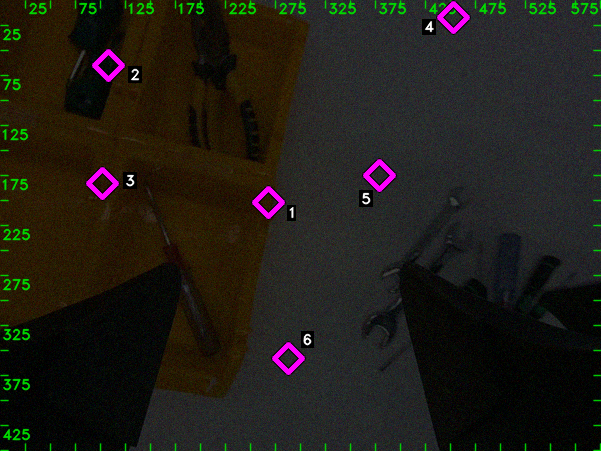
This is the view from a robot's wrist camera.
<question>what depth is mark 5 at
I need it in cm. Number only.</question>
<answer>39.5</answer>
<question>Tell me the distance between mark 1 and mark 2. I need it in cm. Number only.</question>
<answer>18.3</answer>
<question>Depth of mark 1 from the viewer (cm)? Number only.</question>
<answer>28.1</answer>
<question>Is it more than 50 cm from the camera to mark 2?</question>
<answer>Nope.</answer>
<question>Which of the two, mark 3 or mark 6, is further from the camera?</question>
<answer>mark 6</answer>
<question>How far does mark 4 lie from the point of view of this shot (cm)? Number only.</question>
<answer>44.4</answer>
